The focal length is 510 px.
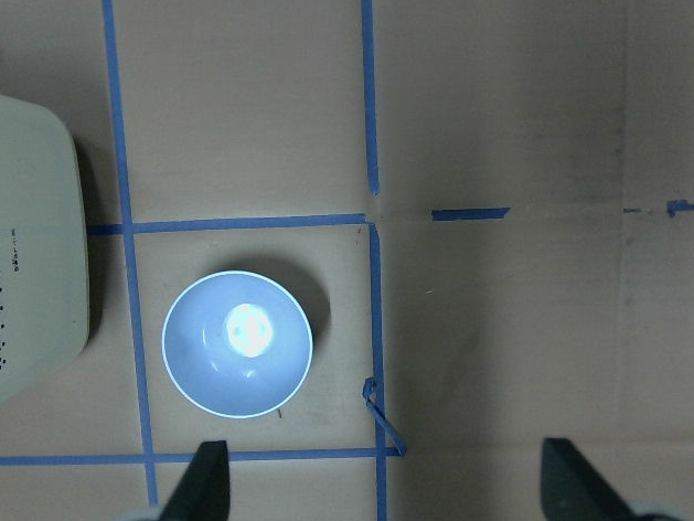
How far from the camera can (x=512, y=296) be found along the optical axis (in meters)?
0.50

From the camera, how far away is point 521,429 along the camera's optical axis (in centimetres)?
51.5

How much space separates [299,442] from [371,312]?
0.15 metres

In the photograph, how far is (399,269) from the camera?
49.8 cm

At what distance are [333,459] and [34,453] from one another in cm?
31.3

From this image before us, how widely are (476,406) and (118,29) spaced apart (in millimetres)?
501

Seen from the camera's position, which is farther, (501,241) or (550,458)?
(501,241)

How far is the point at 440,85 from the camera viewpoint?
0.47 m

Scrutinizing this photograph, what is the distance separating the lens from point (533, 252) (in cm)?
49.1

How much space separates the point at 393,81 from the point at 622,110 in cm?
21.5

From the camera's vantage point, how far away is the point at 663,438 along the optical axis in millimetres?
512

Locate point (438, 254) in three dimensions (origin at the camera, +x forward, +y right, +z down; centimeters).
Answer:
(49.5, 8.9, -0.6)

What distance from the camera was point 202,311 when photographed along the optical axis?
1.593 ft

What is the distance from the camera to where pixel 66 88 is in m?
0.48

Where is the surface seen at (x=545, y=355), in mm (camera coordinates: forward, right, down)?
(504, 197, 95)

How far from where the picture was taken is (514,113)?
475 mm

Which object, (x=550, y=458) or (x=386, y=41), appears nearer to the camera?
(x=550, y=458)

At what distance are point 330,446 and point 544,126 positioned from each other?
37.9cm

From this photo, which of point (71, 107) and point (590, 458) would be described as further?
point (590, 458)

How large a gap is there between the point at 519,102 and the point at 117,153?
0.38 m

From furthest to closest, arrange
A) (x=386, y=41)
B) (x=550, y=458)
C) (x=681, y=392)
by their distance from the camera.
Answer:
(x=681, y=392) → (x=386, y=41) → (x=550, y=458)

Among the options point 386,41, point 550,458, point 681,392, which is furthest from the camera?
point 681,392

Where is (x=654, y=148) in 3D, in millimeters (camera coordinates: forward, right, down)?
(474, 288, -105)
